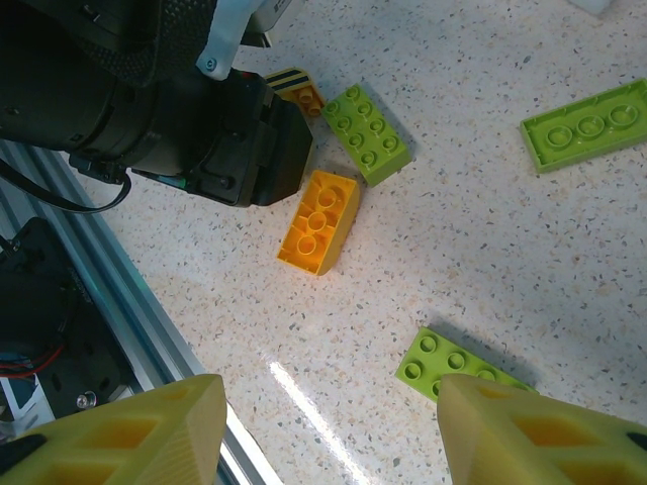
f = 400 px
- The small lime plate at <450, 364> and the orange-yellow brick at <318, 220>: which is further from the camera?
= orange-yellow brick
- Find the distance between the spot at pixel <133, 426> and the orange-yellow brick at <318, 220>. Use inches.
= 7.5
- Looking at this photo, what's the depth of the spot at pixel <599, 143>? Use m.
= 0.214
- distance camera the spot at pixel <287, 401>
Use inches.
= 9.8
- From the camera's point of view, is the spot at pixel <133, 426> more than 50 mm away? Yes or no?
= yes
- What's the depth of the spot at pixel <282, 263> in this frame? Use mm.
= 275
